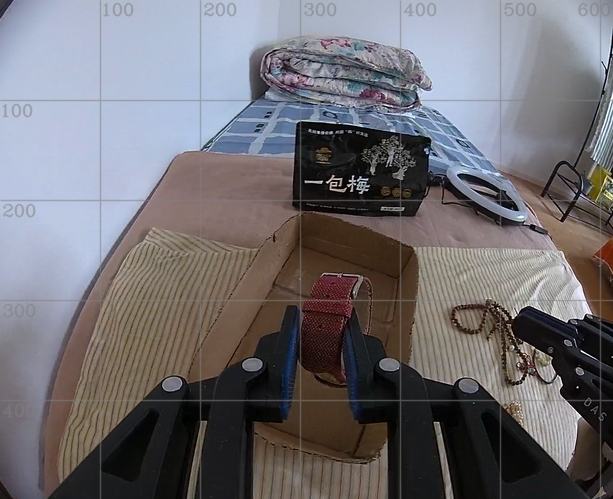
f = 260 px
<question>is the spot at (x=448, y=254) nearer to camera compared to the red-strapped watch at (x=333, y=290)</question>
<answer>Nope</answer>
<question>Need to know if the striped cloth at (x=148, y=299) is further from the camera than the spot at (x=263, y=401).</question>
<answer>Yep</answer>
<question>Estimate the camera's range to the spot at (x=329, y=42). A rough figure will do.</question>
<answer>82 cm</answer>
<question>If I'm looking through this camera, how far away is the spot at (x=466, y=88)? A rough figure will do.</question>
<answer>121 cm</answer>
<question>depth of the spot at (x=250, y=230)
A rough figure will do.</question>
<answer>40 cm</answer>
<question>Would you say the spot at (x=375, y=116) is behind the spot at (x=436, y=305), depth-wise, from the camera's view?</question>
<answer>Yep</answer>
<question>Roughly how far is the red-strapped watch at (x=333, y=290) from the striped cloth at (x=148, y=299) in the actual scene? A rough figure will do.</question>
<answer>29 cm</answer>
